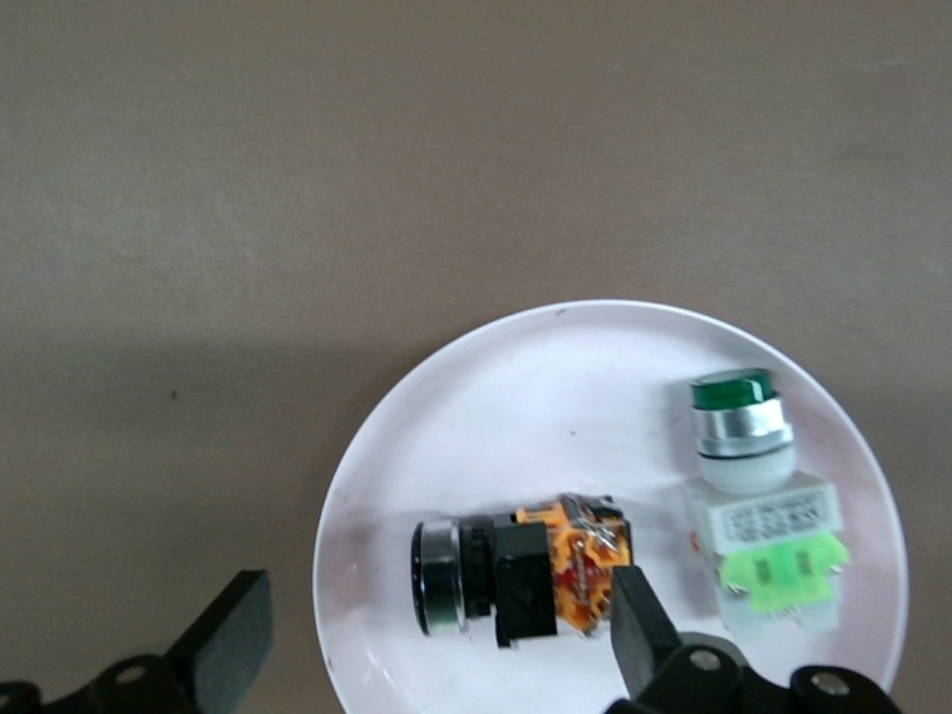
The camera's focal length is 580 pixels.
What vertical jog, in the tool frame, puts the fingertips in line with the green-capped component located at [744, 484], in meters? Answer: up: 0.026 m
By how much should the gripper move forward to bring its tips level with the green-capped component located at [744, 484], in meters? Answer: 0.007 m
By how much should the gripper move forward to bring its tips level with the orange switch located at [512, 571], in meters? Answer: 0.007 m
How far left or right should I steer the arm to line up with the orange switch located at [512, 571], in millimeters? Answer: right: 20 mm
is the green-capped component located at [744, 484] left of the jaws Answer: no
